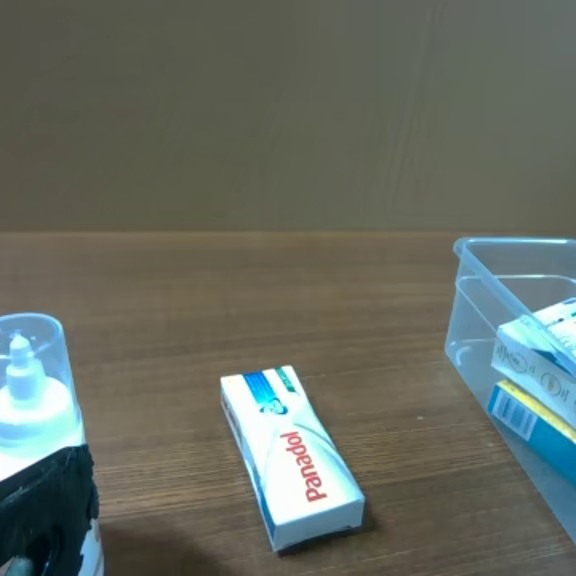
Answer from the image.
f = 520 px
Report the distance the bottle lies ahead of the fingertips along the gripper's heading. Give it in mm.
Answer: 82
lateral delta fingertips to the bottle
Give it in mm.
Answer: left by 116
